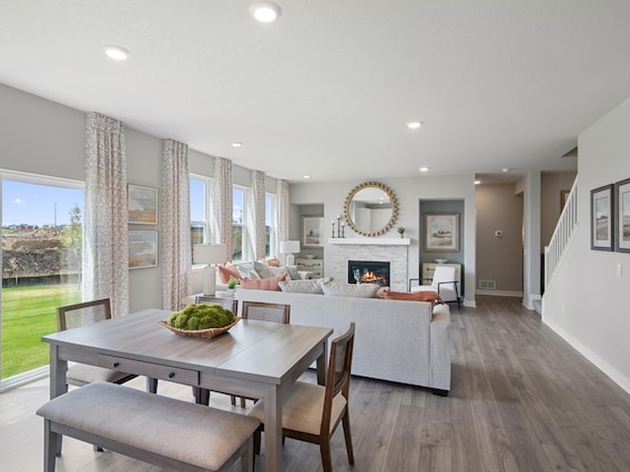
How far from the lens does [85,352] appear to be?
192 centimetres

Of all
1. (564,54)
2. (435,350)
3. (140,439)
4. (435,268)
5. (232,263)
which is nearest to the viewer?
(140,439)

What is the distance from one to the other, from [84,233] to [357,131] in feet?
10.9

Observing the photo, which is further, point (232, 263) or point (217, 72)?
point (232, 263)

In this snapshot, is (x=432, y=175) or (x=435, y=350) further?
(x=432, y=175)

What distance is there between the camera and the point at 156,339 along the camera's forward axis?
202cm

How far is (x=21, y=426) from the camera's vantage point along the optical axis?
8.23ft

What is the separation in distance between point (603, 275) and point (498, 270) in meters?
4.83

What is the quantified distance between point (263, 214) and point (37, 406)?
495 centimetres

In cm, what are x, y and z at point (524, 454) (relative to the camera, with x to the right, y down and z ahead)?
(135, 141, 231)

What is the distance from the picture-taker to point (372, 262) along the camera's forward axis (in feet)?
26.3

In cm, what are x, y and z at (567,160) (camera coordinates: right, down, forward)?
(423, -128, 606)

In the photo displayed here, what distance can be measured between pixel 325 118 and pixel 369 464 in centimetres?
321

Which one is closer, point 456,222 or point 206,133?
point 206,133

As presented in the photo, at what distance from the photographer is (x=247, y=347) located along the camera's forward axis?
190 centimetres

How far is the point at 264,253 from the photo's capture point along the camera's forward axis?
725 cm

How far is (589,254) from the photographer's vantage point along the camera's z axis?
4.23 meters

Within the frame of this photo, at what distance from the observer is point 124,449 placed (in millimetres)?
1609

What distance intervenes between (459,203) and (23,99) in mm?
7610

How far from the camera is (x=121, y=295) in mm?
3945

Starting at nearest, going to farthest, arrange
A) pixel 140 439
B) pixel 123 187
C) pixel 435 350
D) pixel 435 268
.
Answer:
pixel 140 439 → pixel 435 350 → pixel 123 187 → pixel 435 268

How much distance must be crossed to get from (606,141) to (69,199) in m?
5.78

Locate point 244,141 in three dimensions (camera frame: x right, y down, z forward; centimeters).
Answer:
(-98, -132, 485)
